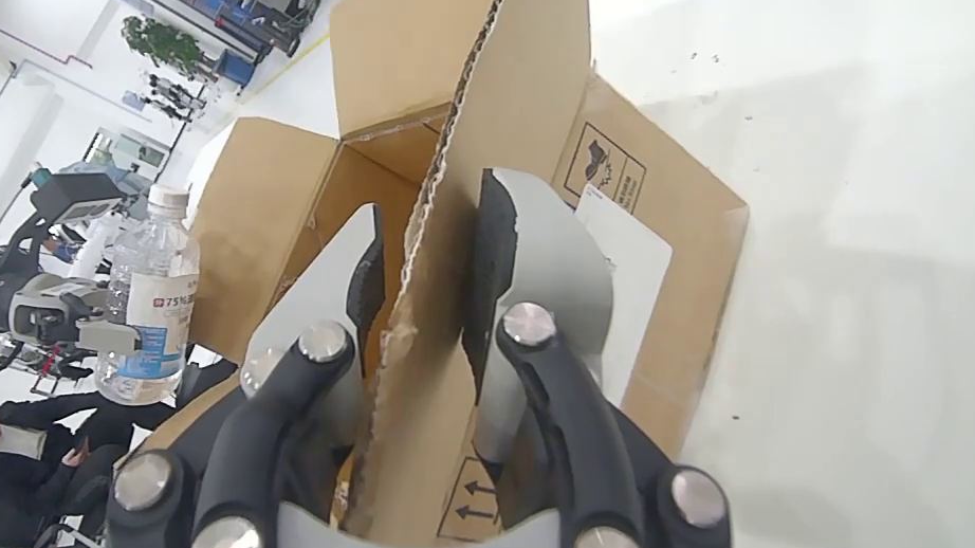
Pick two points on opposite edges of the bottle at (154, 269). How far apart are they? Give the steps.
Physical size ≈ 17.5 cm
Opposite edges: (136, 404), (165, 187)
Size in pixels = √((165 - 136)² + (404 - 187)²) = 219 px
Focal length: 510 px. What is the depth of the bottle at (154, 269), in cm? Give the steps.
Depth = focal length · physical size / size in pixels = 510 · 17.5 / 219 = 40.8 cm
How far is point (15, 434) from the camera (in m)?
1.819
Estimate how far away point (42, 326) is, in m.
0.381
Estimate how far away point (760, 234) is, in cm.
28.8
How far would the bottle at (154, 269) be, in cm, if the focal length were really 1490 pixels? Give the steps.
Depth = focal length · physical size / size in pixels = 1490 · 17.5 / 219 = 119.1 cm
